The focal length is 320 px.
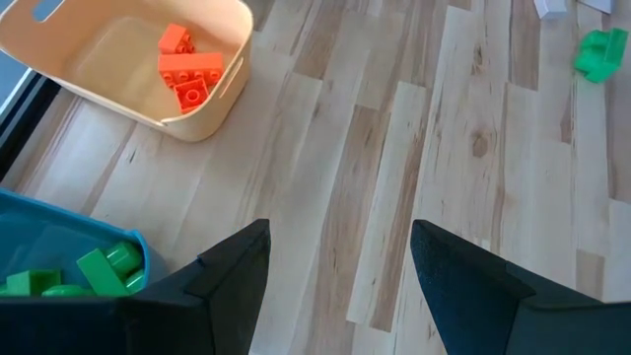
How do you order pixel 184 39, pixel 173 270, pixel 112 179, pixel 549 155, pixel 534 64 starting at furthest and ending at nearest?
pixel 534 64 → pixel 549 155 → pixel 184 39 → pixel 112 179 → pixel 173 270

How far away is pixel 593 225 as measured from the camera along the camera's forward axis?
35.4cm

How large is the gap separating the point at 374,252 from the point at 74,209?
0.300 metres

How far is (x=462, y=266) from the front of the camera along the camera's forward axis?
7.7 cm

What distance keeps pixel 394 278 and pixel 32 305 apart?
1.030 feet

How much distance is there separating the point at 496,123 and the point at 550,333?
1.270ft

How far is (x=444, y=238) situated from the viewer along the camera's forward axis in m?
0.090

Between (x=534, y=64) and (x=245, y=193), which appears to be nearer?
(x=245, y=193)

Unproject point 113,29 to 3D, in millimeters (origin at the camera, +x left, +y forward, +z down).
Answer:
(240, 371, -178)

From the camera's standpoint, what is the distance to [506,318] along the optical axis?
0.208 ft

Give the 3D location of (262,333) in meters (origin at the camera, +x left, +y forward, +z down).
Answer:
(0.051, 0.291, 0.140)

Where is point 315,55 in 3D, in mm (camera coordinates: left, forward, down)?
(3, 392, -154)

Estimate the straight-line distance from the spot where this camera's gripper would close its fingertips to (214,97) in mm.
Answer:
220

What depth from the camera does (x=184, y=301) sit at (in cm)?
5.6

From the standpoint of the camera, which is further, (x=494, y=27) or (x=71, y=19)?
(x=494, y=27)

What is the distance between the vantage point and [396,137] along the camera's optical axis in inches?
14.43

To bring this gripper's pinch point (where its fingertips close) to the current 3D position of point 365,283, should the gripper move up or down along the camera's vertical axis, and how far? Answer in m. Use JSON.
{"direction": "down", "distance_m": 0.082}

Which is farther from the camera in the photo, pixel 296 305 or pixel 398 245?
pixel 398 245

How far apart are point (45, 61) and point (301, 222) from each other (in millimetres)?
303

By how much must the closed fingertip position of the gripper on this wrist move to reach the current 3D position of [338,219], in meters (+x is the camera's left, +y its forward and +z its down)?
(-0.011, 0.221, 0.021)

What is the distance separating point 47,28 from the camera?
12.39 inches

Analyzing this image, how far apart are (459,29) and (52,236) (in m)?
0.525

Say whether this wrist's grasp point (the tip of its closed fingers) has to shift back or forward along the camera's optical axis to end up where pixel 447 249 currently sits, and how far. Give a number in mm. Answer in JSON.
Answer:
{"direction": "back", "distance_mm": 26}

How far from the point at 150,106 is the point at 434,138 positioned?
1.054ft

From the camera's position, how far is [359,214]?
334mm

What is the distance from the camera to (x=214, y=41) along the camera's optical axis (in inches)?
14.55

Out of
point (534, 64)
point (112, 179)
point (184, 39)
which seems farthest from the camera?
point (534, 64)
